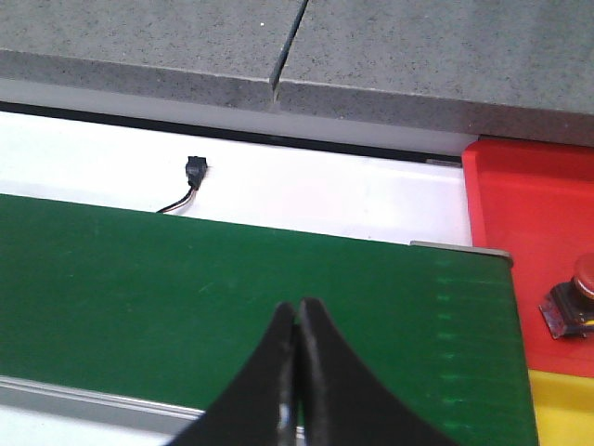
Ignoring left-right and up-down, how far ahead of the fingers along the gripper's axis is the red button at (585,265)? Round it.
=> I'd say 21cm.
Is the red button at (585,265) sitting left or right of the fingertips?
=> The answer is right.
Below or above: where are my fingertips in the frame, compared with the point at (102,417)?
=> In the frame, the fingertips are above the point at (102,417).
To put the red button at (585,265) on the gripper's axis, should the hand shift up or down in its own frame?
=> Shift down.
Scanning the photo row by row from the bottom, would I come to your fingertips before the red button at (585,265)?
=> Yes.
